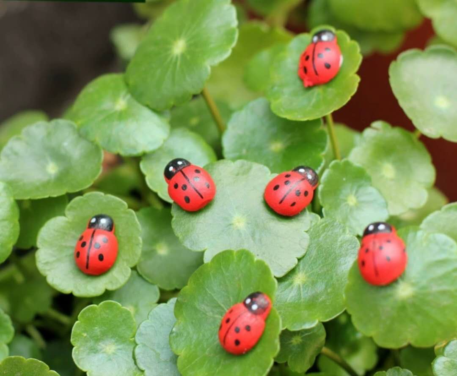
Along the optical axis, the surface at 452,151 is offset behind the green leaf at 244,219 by 0.058 m.
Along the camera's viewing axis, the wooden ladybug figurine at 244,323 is 0.145 m out.
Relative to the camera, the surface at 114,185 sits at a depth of 0.234 m.
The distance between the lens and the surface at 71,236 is 0.177 m.
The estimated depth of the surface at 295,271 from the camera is 0.163 m.
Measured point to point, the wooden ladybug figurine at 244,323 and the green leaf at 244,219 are 0.026 m apart.
